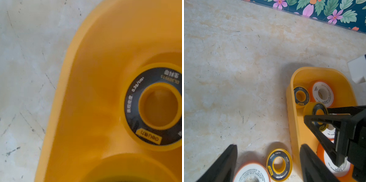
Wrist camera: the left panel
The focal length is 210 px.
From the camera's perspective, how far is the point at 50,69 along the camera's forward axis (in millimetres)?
189

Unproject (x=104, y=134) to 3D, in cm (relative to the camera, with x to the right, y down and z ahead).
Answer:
(1.1, 2.9, 14.3)

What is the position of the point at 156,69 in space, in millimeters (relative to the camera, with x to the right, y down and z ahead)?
(44, -13, 132)

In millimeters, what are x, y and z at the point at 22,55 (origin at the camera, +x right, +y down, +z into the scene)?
(-61, -31, 203)

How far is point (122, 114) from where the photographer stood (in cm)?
13.7

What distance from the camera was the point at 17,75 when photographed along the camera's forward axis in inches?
7.97

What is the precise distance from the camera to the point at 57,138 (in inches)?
4.08

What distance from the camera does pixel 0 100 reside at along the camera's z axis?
0.677 ft

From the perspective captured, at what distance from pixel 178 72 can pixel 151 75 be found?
0.017m

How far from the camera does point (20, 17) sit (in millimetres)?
211

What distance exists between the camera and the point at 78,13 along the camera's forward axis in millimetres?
186

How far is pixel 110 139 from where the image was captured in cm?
14.6

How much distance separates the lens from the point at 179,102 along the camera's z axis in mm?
125
